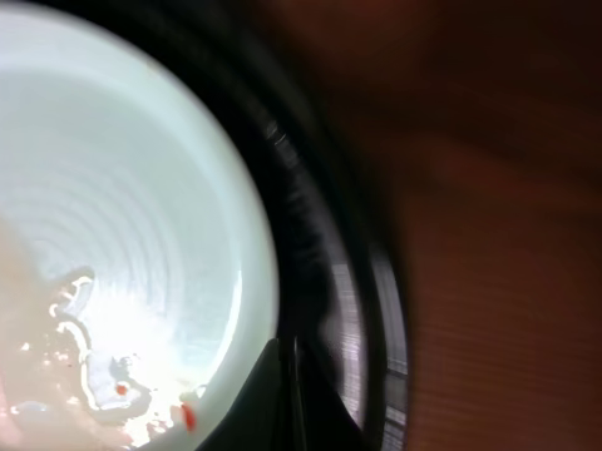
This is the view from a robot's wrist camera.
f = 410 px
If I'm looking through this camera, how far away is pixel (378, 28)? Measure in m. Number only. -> 0.150
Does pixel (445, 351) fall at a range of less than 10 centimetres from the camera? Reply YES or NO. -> NO
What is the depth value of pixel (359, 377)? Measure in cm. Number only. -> 16.5
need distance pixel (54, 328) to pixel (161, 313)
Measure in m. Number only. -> 0.041
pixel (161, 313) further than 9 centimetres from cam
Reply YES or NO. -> YES
